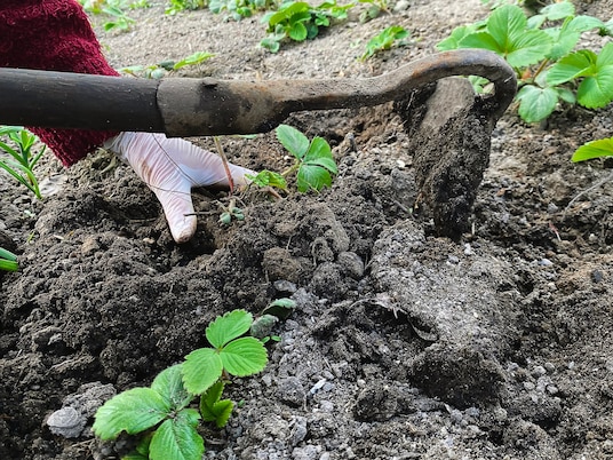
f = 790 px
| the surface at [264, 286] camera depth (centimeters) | 66.1 |
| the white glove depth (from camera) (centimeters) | 76.8 |
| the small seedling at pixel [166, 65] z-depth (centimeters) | 107.1 |
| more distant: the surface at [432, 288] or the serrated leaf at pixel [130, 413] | surface at [432, 288] |
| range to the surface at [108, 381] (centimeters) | 62.1 |
